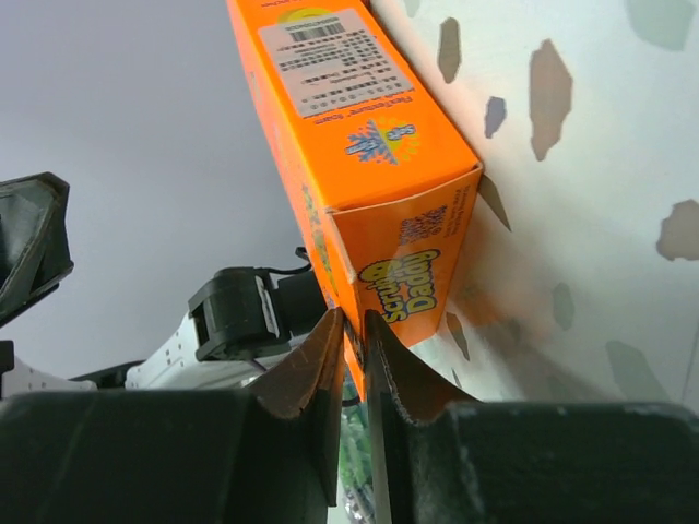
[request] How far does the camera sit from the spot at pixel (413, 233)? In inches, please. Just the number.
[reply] 4.5
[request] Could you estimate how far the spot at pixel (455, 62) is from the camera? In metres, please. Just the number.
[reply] 0.104
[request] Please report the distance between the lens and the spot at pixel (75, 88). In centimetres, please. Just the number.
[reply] 55.7
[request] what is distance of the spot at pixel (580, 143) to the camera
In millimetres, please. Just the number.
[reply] 72
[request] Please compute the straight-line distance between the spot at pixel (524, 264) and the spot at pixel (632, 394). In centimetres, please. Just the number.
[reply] 3.5
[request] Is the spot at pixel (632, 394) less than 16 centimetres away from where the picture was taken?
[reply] Yes.
